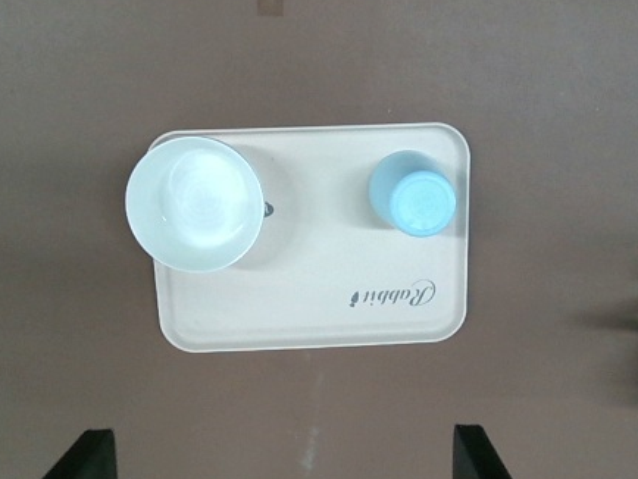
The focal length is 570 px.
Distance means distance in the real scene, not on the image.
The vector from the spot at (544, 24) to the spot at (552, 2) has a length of 2.0 cm.
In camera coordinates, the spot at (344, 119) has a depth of 53.3 cm.
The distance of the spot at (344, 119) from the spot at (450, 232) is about 15.2 cm.
